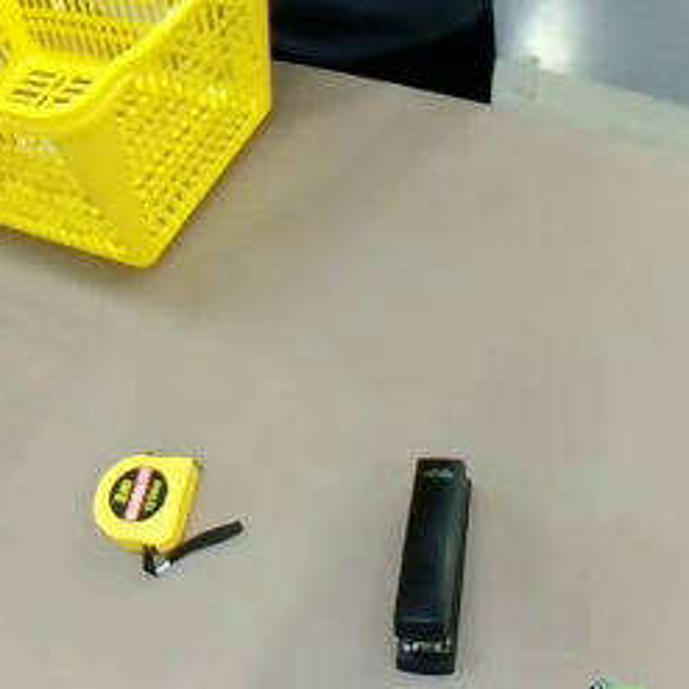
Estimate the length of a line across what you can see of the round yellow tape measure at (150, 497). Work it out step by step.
Actual span ≈ 7.3 cm
Edges: (125, 460), (189, 555)
Span in the image = √((189 - 125)² + (555 - 460)²) = 115 px
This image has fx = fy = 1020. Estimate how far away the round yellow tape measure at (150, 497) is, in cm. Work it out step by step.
Distance = focal length × actual span / span in the image = 1020 × 7.3 / 115 = 64.7 cm
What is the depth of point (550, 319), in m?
0.65
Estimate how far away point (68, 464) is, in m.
0.66
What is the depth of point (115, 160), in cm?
62.1
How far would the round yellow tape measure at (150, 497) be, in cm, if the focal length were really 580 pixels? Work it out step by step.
Distance = focal length × actual span / span in the image = 580 × 7.3 / 115 = 36.8 cm
